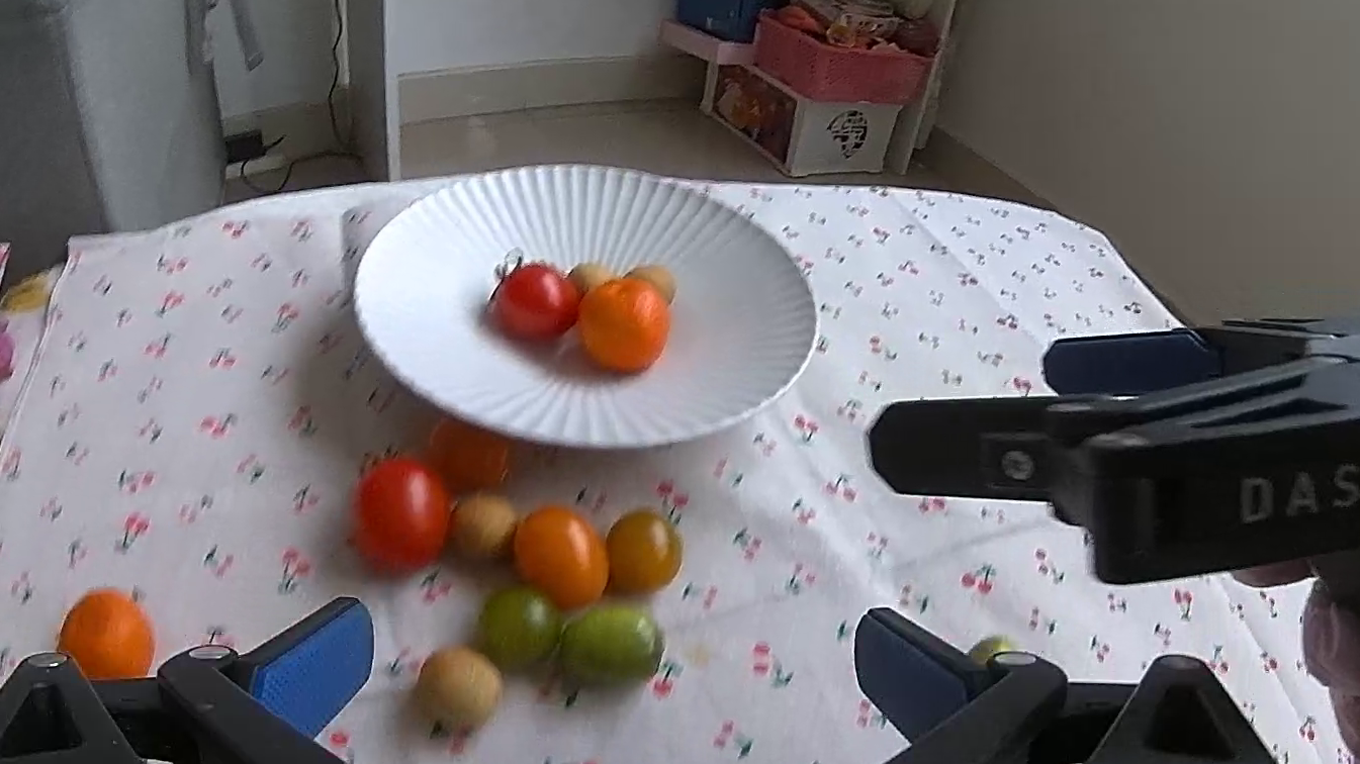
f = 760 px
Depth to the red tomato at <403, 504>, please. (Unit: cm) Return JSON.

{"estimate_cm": 25.7}

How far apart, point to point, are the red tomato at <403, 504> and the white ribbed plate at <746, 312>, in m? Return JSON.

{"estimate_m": 0.191}

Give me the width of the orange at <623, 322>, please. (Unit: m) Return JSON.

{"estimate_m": 0.041}

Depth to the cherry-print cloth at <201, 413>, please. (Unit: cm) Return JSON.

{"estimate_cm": 31.4}

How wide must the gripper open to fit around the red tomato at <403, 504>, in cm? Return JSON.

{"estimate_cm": 3.4}

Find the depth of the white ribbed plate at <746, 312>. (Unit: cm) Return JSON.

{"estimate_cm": 35.9}

